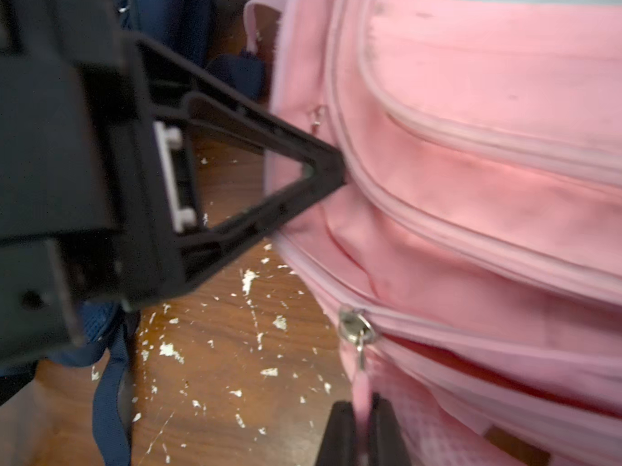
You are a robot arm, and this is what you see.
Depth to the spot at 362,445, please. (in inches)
That's 3.1 in.
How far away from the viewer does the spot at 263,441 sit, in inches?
I'd estimate 7.8 in.
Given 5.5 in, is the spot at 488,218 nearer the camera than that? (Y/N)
Y
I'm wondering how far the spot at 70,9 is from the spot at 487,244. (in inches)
Roughly 4.9 in.
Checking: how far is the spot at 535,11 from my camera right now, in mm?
I'd estimate 89 mm.
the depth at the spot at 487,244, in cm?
Looks like 9.1 cm.
